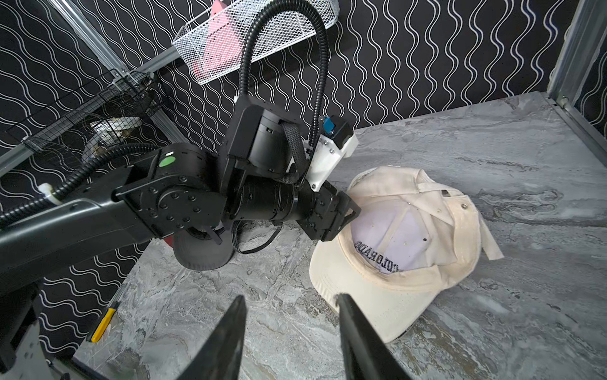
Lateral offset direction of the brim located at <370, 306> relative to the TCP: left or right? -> right
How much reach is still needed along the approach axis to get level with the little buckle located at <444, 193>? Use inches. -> 8.3 inches
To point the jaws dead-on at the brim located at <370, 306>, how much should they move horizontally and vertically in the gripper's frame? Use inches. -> 4.4 inches to the right, then 7.9 inches down
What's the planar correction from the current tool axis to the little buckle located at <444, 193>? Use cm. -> 21.7 centimeters to the right, then 5.9 centimeters down
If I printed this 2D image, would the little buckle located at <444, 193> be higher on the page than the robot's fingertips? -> yes
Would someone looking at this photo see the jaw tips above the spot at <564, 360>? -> yes
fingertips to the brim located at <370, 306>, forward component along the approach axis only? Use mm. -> 145 millimeters
